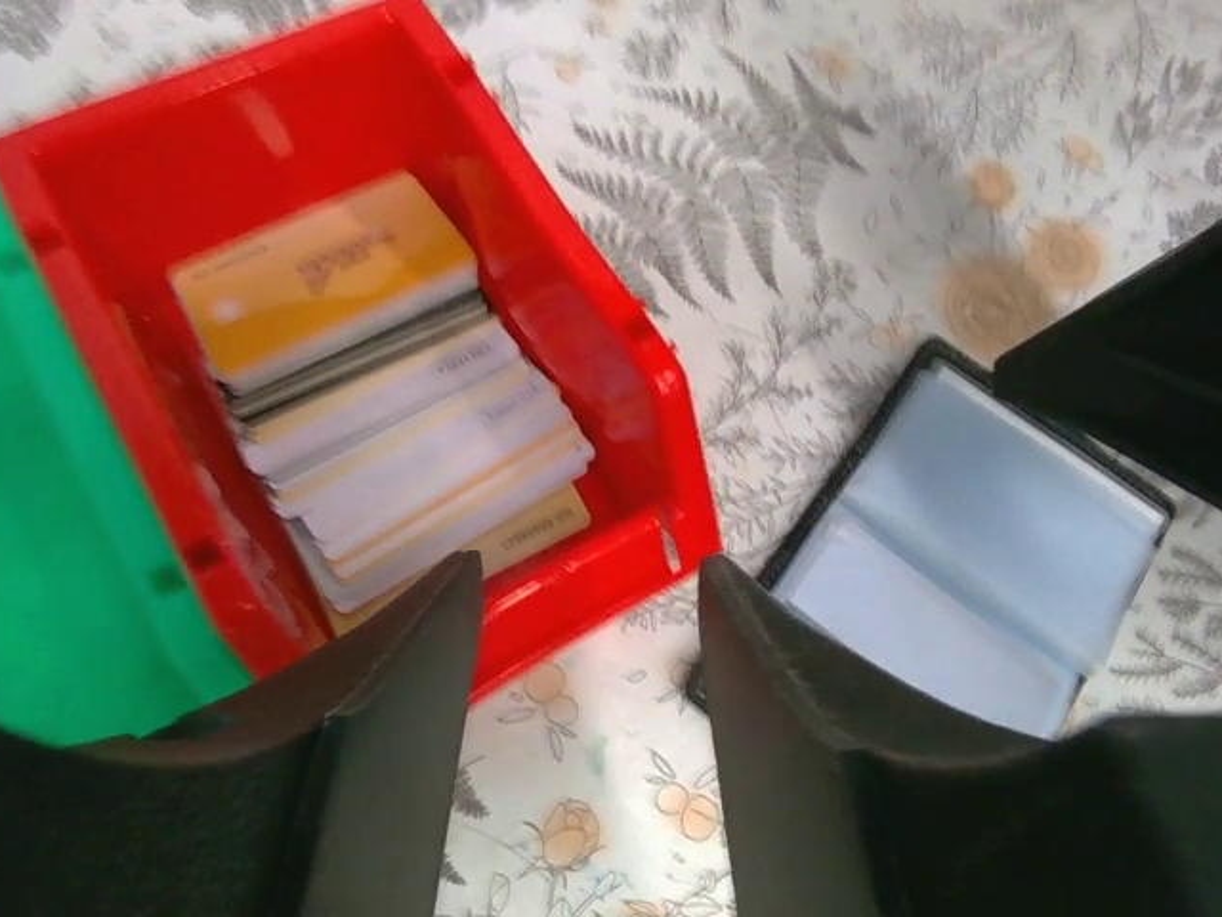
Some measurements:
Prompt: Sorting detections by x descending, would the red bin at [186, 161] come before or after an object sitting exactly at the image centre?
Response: after

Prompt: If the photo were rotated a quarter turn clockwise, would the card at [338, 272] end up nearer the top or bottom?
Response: top

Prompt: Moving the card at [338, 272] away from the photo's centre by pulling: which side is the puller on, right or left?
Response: left

